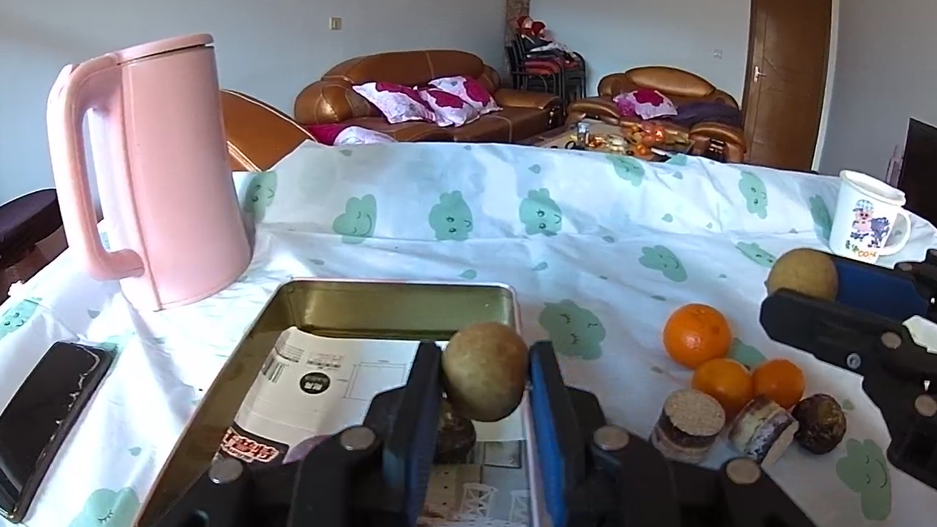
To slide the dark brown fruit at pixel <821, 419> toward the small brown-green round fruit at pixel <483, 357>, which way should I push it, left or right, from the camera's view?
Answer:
Left.
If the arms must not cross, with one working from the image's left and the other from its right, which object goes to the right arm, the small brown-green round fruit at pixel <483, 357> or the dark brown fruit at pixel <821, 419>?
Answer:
The dark brown fruit.
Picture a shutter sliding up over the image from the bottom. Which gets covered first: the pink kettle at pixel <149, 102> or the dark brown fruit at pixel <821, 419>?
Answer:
The dark brown fruit.
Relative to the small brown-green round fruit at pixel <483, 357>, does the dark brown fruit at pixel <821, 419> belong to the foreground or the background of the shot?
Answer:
The background.
